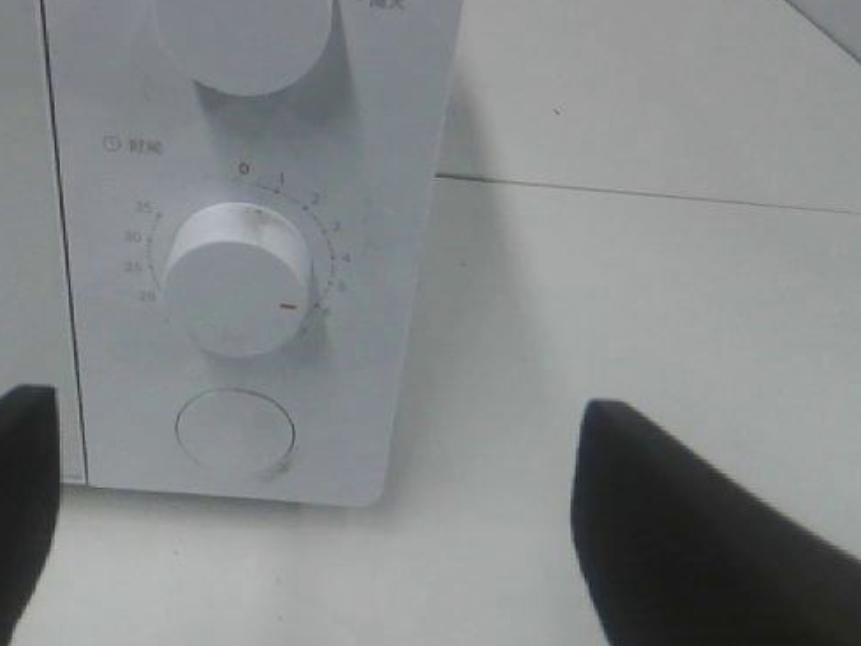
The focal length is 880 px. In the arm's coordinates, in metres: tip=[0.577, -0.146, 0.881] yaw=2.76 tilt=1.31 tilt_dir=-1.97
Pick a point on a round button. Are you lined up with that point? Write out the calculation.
Round button: at (235, 432)
Where the gripper would land if lowered vertically: below the picture
Gap right in the picture ≈ -0.015 m
Gap up in the picture ≈ 0.097 m
Picture right, in the arm's axes = (cos(yaw), sin(yaw)) = (cos(2.76), sin(2.76)) = (-0.928, 0.372)
Picture up, in the arm's axes = (-sin(yaw), cos(yaw)) = (-0.372, -0.928)
Move = gap right · picture right + gap up · picture up = -0.015 · (-0.928, 0.372) + 0.097 · (-0.372, -0.928) = (-0.022, -0.096) m
New position = tip + move = (0.577, -0.146) + (-0.022, -0.096) = (0.555, -0.242) m
Length of the move = √((-0.022)² + (-0.096)²) = 0.098 m
Lined up (within 0.02 m)? 0.098 ≥ 0.02, so no
